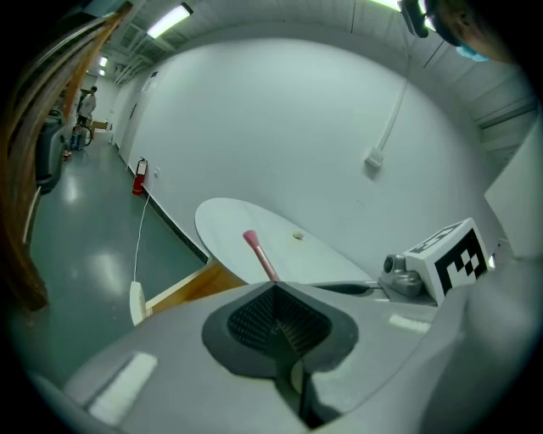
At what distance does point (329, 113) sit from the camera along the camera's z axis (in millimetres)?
593

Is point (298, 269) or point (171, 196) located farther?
point (171, 196)

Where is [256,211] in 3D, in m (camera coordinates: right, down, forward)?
(-0.074, -0.035, 0.594)

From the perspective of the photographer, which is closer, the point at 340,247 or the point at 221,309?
the point at 221,309

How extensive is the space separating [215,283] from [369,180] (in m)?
0.886

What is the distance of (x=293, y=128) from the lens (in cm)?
66.8

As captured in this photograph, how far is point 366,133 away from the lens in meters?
0.555

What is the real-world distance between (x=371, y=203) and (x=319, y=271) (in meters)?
0.538

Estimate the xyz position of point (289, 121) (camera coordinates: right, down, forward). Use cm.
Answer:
(10.5, -59.5, 66.7)

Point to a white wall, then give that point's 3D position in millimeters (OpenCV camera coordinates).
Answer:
(280, 127), at (49, -564, 689)

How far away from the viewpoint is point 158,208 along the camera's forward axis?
1156mm

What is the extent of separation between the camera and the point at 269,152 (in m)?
0.734

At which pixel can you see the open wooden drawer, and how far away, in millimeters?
(183, 288), 251 millimeters

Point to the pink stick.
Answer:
(259, 255)

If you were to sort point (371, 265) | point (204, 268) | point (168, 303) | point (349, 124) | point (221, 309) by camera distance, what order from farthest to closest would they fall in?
point (371, 265)
point (349, 124)
point (204, 268)
point (168, 303)
point (221, 309)

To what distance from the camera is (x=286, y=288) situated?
0.306 feet

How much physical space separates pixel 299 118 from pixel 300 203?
0.527 metres

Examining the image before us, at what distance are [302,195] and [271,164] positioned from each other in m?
0.265

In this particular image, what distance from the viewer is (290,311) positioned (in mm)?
82

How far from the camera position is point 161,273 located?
0.772 meters
